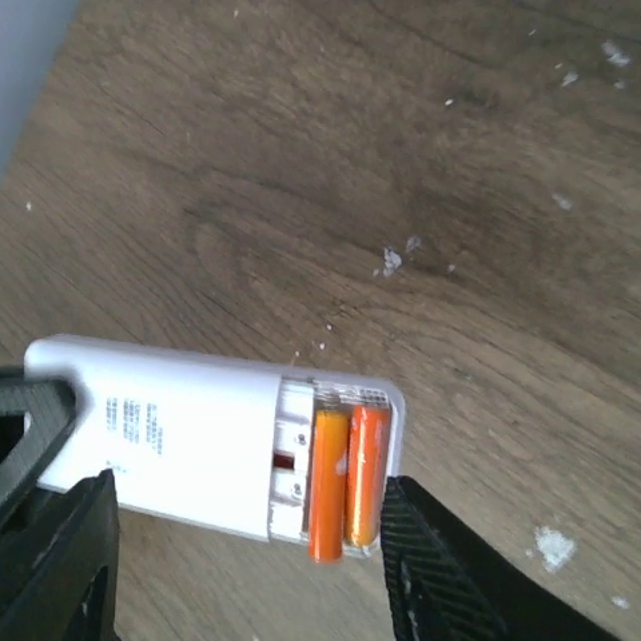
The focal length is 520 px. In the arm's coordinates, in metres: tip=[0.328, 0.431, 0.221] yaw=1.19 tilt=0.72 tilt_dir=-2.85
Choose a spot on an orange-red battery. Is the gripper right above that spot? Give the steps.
Orange-red battery: pixel (327, 488)
Spot straight below the gripper: (374, 460)
Gap right in the image ~ -0.014 m
Gap up in the image ~ -0.009 m
Image right, in the arm's axes = (cos(yaw), sin(yaw)) = (cos(1.19), sin(1.19)) = (0.372, 0.928)
Image up, in the arm's axes = (-sin(yaw), cos(yaw)) = (-0.928, 0.372)
Move = gap right * image right + gap up * image up = -0.014 * (0.372, 0.928) + (-0.009) * (-0.928, 0.372) = (0.003, -0.016) m
Target = tip + move = (0.328, 0.431) + (0.003, -0.016) = (0.331, 0.415) m
Distance to move = sqrt(0.003**2 + (-0.016)**2) = 0.016 m
Lined up (within 0.02 m)? 0.016 < 0.02, so yes
